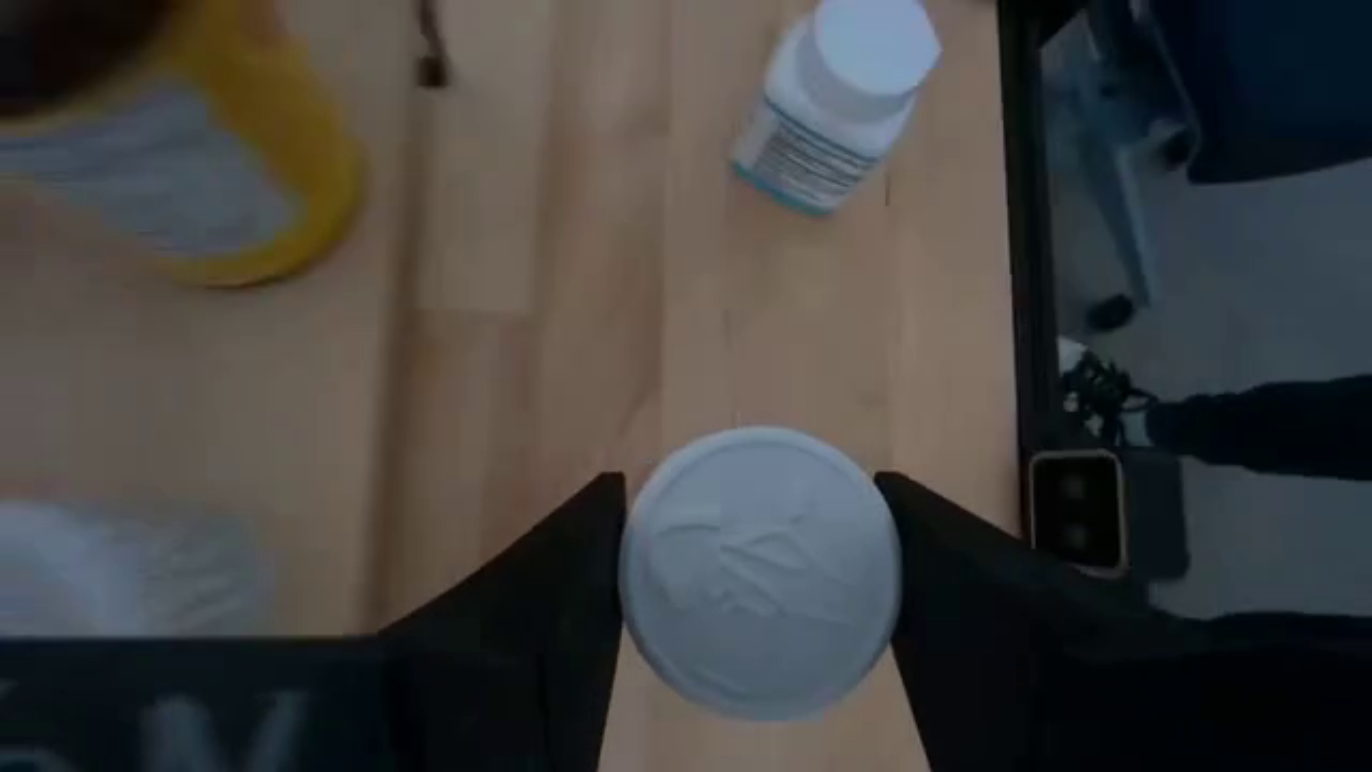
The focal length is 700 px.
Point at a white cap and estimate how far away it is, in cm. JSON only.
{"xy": [757, 569], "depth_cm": 8.9}
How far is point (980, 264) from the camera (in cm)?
29.3
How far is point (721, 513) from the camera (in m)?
0.090
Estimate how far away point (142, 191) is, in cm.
14.2
